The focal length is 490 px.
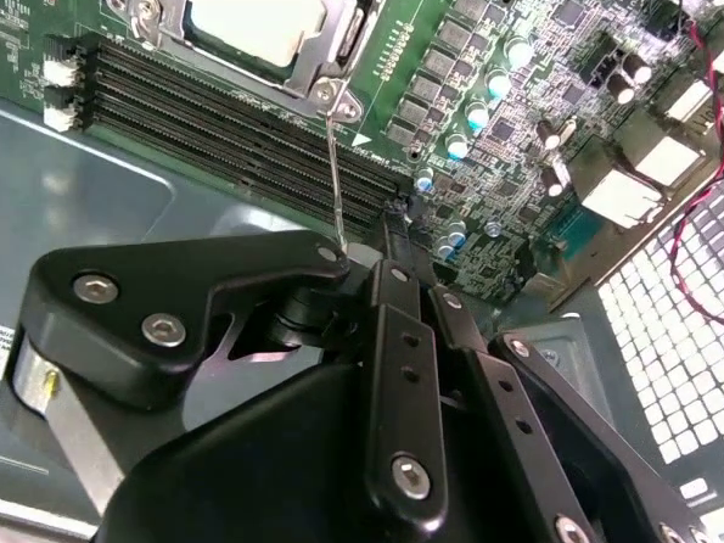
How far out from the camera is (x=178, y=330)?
72mm

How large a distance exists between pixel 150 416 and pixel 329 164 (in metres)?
0.157

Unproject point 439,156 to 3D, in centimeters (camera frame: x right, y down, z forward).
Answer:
(3.3, -4.8, 20.4)

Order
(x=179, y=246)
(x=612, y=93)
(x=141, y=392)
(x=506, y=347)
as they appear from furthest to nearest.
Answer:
(x=612, y=93) → (x=506, y=347) → (x=179, y=246) → (x=141, y=392)

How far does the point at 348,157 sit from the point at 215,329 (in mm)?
130

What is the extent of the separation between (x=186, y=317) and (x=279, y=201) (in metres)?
0.156

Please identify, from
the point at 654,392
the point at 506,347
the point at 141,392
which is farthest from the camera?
the point at 654,392

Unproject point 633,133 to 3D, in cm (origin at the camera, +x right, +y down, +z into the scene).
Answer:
(10.0, -5.1, 17.7)

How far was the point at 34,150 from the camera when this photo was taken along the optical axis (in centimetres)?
19.7

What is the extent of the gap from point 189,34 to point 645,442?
20.7cm

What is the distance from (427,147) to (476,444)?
0.144 metres

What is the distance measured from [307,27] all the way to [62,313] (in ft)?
0.461

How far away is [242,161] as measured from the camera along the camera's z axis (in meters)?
0.213

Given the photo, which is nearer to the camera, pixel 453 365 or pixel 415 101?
pixel 453 365

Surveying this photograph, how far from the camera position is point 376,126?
7.78 inches

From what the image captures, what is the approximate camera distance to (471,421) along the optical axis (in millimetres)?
87

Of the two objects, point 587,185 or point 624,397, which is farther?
point 587,185

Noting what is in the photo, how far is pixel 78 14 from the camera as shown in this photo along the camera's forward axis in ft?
0.591

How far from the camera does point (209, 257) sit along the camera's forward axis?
9.0 cm

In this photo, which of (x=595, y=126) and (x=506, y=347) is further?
(x=595, y=126)

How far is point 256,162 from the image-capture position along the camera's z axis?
212mm

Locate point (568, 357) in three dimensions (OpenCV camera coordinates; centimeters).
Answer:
(7.6, 3.2, 17.8)

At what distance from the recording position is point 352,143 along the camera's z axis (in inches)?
8.01
